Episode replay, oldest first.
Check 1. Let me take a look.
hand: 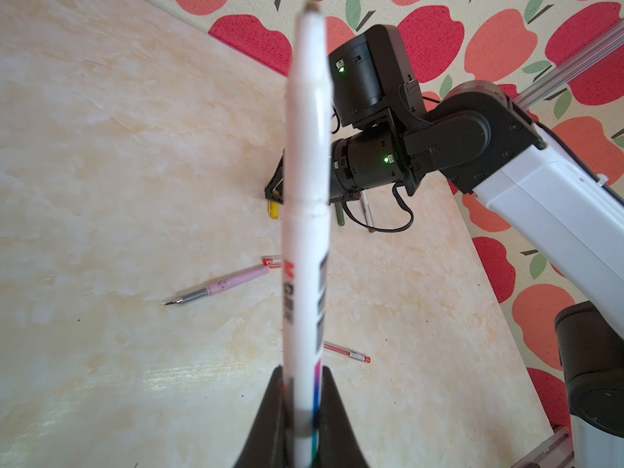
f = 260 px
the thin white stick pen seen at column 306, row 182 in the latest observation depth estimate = 49 mm
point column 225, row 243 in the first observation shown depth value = 320 mm
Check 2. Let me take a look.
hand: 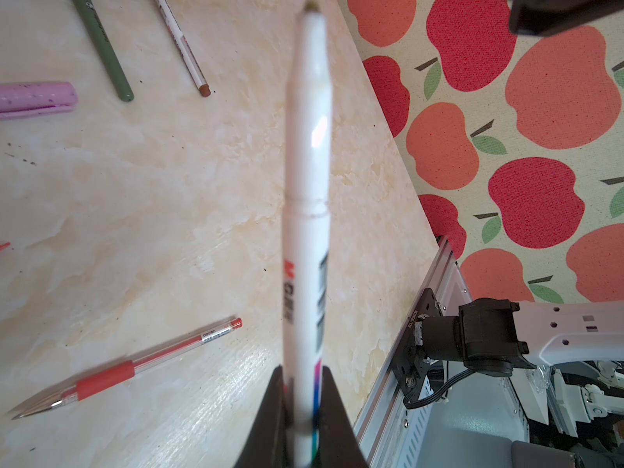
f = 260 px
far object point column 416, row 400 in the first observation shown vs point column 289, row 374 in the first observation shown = Point column 416, row 400 in the first observation shown
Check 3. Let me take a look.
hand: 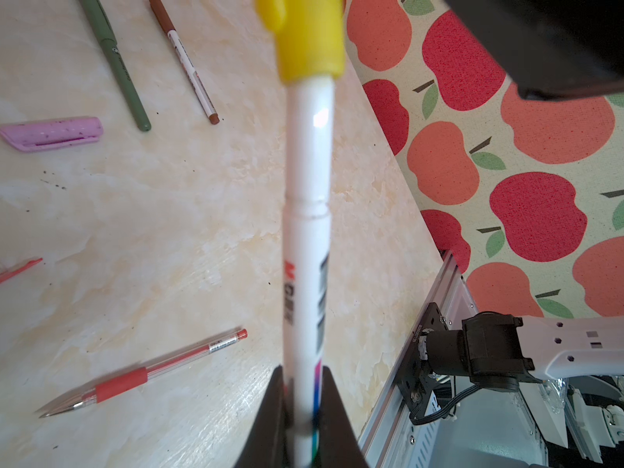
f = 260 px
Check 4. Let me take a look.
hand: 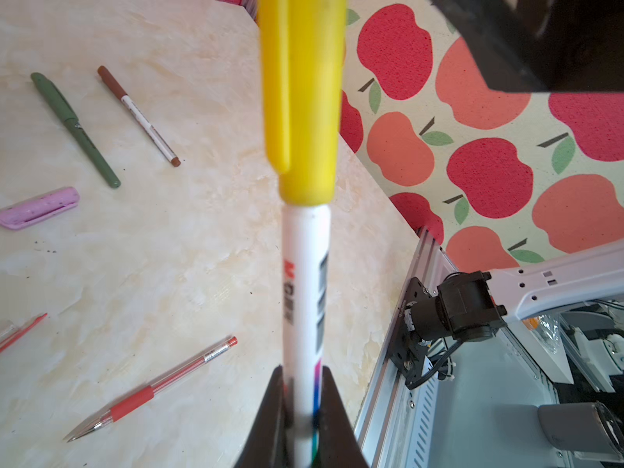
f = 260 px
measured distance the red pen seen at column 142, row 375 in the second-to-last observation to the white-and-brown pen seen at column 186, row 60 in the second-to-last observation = 289 mm
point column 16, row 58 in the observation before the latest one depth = 185 mm
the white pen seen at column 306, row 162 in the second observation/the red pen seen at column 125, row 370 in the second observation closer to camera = The white pen
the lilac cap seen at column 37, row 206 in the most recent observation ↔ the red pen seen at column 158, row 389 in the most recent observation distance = 181 mm
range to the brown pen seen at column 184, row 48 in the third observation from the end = 252 mm
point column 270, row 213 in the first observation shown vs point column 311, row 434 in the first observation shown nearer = Point column 311, row 434 in the first observation shown
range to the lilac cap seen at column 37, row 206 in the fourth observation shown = 216 mm
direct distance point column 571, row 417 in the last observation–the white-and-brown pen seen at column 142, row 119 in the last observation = 953 mm
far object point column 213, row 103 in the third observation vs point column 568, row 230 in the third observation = Point column 568, row 230 in the third observation
